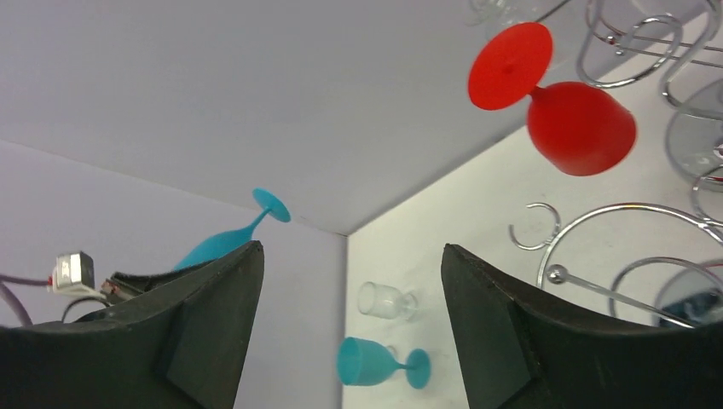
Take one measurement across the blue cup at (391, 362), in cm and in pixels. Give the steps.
Physical span ≈ 18.3 cm
Edges: (337, 360), (429, 365)
Span in pixels = √((429 − 337)² + (365 − 360)²) = 92 px
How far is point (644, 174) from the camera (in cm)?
49.8
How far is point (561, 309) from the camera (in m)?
0.08
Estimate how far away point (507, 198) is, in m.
0.68
